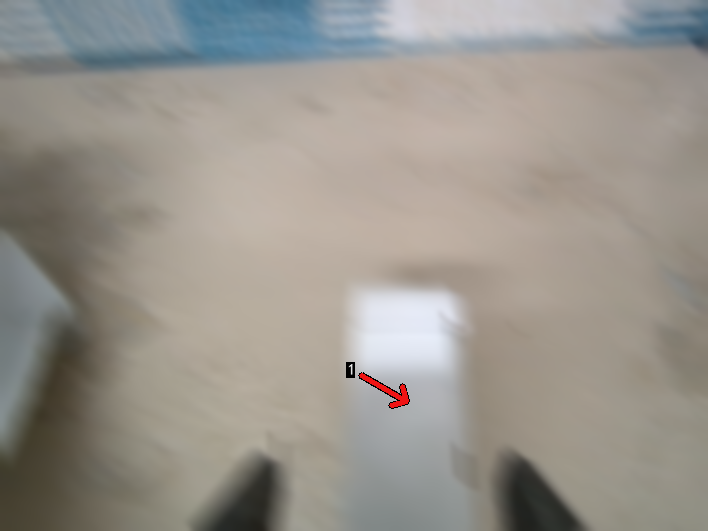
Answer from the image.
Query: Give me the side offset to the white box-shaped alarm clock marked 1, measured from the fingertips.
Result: The sideways correction needed to align the end effector with the white box-shaped alarm clock marked 1 is 0.005 m to the right.
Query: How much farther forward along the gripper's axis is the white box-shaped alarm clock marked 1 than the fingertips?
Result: Along the gripper's pointing direction, the white box-shaped alarm clock marked 1 lies ahead of the fingertips by 0.039 m.
